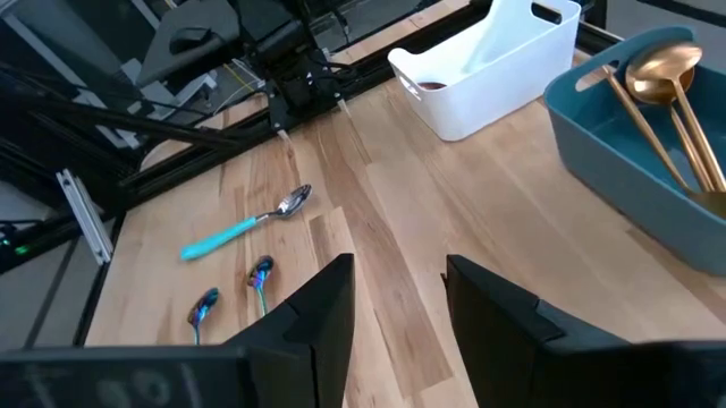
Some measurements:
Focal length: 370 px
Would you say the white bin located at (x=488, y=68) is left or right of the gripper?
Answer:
Right
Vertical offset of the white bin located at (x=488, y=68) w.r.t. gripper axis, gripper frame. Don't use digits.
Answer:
Up: five centimetres
